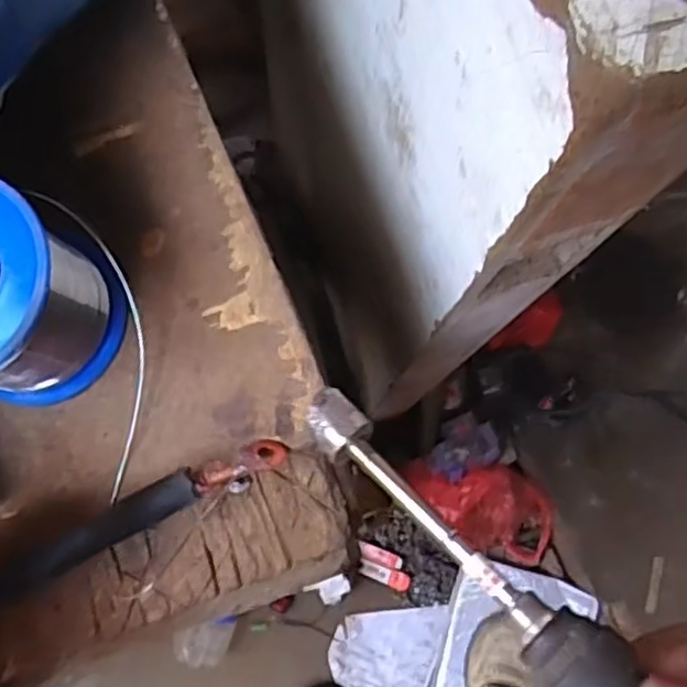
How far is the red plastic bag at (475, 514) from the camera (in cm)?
101.9
